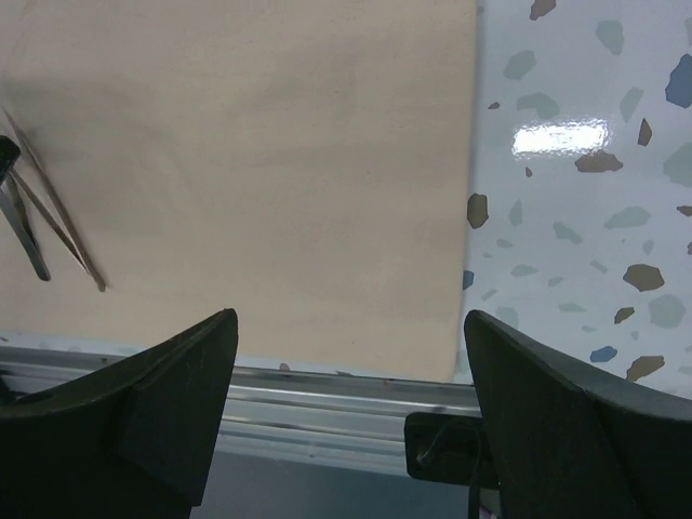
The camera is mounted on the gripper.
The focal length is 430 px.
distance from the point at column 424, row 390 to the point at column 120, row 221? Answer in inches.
9.6 inches

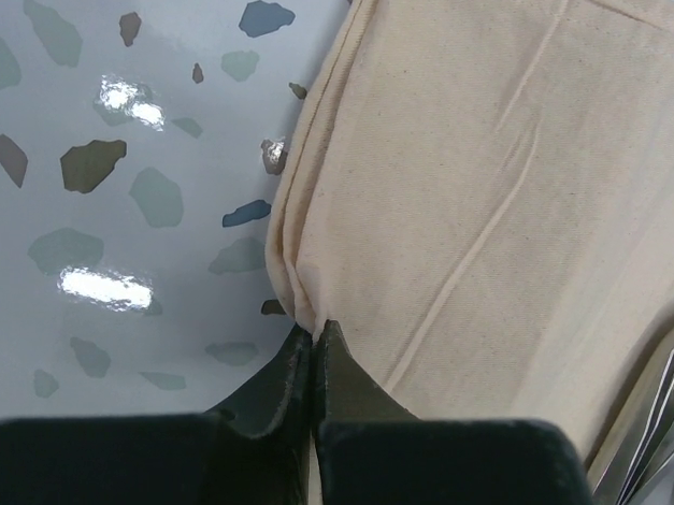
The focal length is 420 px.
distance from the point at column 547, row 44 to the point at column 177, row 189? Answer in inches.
5.2 inches

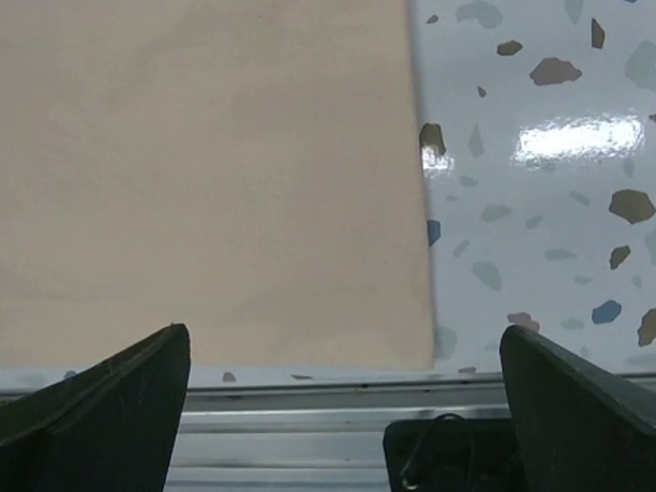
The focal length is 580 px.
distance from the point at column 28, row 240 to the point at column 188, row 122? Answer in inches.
5.1 inches

